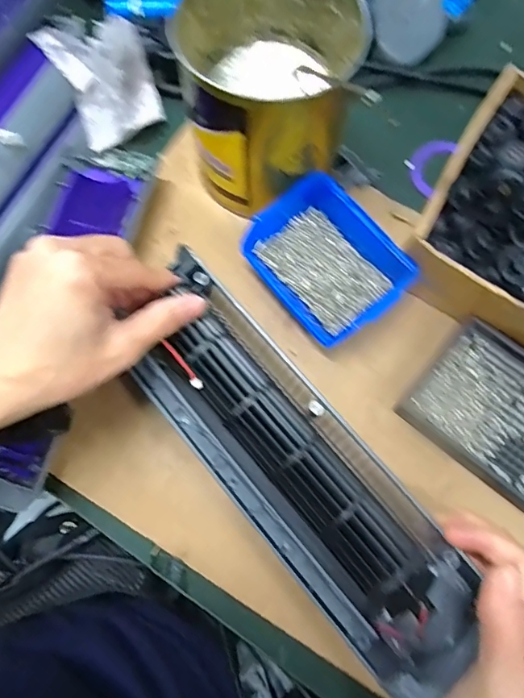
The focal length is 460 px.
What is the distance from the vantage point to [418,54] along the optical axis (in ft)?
1.35

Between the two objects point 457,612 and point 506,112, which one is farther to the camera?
point 506,112

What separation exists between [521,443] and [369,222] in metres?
0.19

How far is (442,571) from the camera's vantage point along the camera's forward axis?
10.95 inches

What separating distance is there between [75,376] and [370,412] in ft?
0.69

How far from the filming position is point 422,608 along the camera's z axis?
260 mm

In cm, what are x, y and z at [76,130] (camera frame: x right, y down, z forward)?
(-15.6, -18.4, 38.6)

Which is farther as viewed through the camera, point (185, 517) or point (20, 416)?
point (185, 517)

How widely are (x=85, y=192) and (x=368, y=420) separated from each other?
0.28 metres

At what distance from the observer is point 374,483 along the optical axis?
30.4cm

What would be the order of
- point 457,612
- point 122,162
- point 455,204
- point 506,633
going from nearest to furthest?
point 506,633 → point 457,612 → point 455,204 → point 122,162

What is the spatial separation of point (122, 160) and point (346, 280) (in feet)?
0.70

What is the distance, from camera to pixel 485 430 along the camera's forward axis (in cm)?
32.7

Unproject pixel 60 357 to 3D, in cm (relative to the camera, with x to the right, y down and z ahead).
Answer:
(-10.3, 0.4, 23.5)

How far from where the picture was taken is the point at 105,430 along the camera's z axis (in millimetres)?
342

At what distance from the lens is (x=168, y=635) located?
0.36 meters

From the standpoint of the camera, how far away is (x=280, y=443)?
0.916 ft

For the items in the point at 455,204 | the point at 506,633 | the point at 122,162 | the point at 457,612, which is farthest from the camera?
the point at 122,162

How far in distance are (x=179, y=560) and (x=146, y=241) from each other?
243 mm

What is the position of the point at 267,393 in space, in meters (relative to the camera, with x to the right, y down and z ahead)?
(0.003, 0.028, 0.286)

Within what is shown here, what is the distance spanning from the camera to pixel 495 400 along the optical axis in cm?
33.3

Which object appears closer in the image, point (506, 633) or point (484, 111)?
point (506, 633)

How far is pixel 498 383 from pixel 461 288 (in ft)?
0.24
